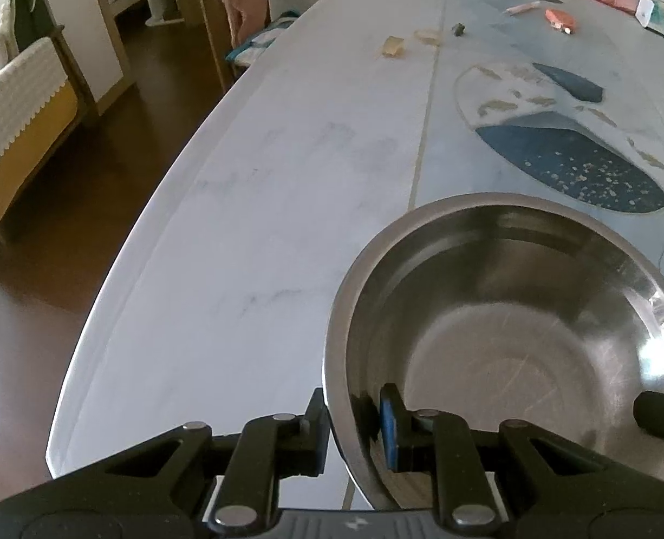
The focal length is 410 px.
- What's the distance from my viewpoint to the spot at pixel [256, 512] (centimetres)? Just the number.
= 5.8
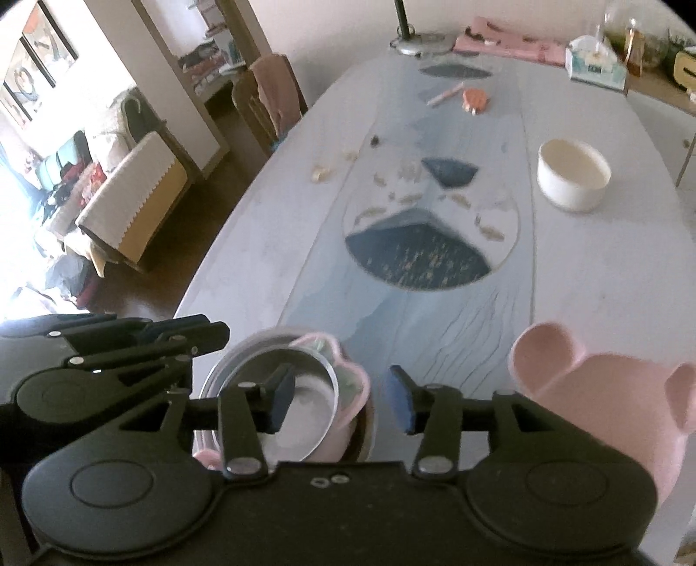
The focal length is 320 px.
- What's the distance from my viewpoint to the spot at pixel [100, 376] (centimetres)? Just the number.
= 9.3
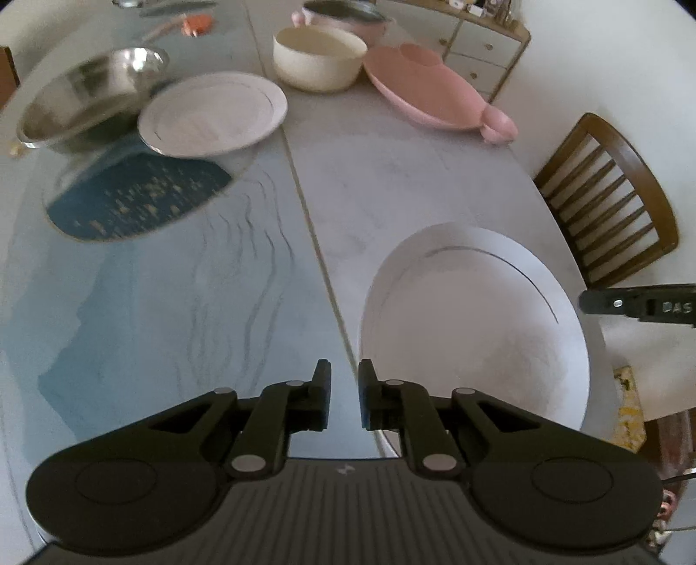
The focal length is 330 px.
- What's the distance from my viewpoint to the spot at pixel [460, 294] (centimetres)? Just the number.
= 21.5
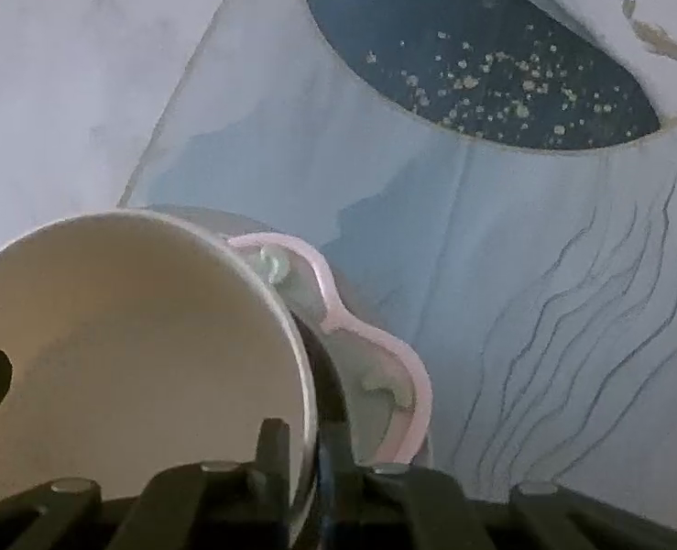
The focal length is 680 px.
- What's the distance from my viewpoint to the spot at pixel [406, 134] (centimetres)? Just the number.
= 32.1
